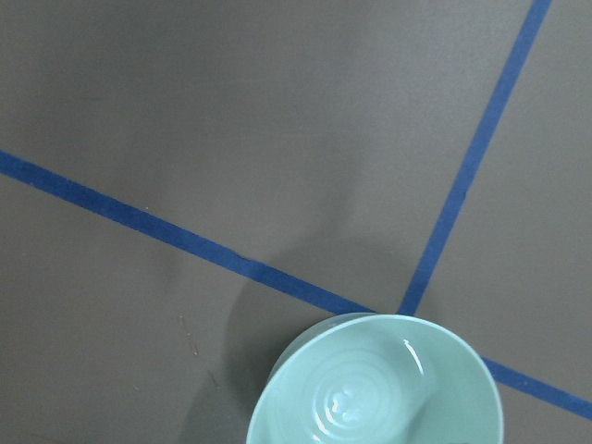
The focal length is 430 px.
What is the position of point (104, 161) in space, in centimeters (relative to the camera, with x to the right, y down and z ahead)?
(-9.2, -3.0, 20.6)

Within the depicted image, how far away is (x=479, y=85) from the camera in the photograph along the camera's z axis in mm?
230

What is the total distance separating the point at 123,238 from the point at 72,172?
0.127 feet

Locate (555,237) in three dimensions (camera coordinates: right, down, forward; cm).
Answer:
(14.8, 0.8, 24.4)

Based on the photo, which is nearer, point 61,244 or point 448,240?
point 61,244

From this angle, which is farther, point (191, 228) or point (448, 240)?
point (448, 240)

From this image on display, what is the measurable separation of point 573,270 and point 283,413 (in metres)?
0.183

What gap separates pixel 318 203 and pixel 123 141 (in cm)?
10.0

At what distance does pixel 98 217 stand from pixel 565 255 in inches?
10.01

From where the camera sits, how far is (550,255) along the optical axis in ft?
0.803

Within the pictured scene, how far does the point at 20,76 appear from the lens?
19.7cm

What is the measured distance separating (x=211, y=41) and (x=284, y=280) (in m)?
0.124

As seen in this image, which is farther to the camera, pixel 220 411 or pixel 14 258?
pixel 220 411

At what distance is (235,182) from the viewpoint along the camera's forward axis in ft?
0.707

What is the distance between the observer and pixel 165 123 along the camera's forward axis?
8.19 inches

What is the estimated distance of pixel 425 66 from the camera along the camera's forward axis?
8.84 inches

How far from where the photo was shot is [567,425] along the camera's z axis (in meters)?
0.255

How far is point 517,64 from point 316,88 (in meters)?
0.112

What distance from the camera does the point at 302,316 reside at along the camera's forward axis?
0.226m

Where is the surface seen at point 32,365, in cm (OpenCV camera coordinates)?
(-12.8, 6.9, 20.8)

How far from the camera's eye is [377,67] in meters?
0.221
